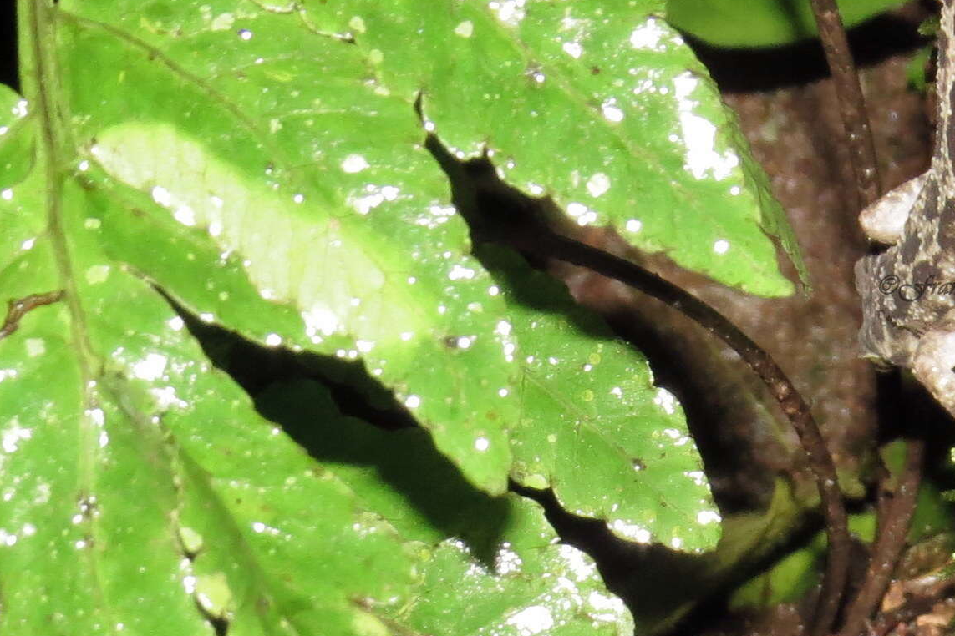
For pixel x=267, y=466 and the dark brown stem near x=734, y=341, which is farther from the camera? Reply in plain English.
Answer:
Comparing the dark brown stem near x=734, y=341 and pixel x=267, y=466, the more distant object is the dark brown stem near x=734, y=341.
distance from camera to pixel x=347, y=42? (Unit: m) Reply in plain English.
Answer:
The distance between the lens and pixel x=347, y=42 is 0.215 m.
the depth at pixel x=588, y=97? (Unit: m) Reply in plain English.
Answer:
From the look of it, pixel x=588, y=97 is 0.213 m from the camera.
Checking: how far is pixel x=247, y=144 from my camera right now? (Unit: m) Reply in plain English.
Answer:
The depth of pixel x=247, y=144 is 0.208 m.
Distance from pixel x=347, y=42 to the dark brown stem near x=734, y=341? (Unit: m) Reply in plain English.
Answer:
The direct distance between the dark brown stem near x=734, y=341 and pixel x=347, y=42 works out to 0.120 m.
